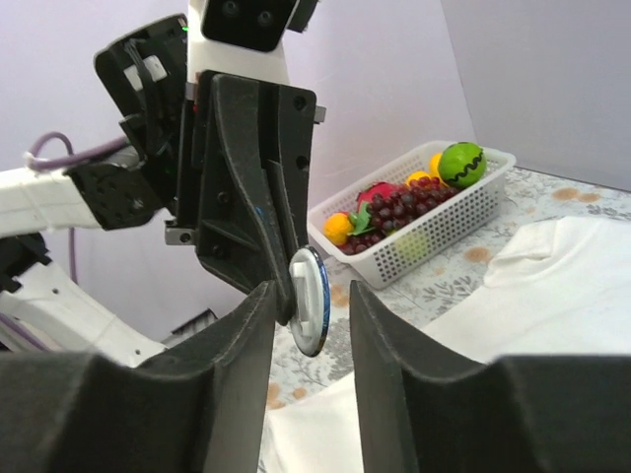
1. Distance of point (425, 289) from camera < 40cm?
No
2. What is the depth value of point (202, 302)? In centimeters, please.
85.1cm
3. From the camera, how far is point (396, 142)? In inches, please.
34.1in
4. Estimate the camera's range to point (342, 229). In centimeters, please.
70.6cm
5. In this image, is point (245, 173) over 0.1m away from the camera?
Yes
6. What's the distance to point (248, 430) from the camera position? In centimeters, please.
8.4cm
